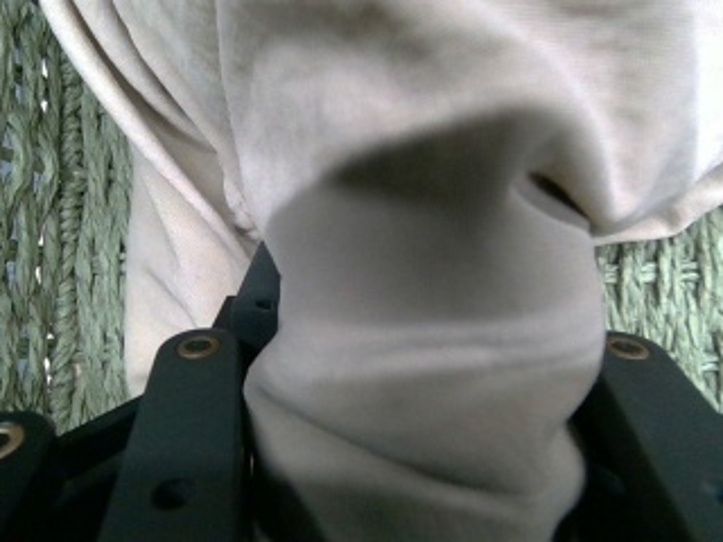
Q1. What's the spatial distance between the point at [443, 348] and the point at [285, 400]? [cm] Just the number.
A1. 2.3

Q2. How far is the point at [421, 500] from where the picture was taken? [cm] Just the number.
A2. 6.1

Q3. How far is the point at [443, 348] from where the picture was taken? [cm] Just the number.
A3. 6.2

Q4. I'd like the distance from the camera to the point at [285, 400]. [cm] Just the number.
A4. 6.7

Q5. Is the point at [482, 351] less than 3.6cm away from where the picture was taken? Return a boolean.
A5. false

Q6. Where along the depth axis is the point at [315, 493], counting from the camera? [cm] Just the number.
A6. 6.2

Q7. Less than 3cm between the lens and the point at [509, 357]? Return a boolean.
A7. false

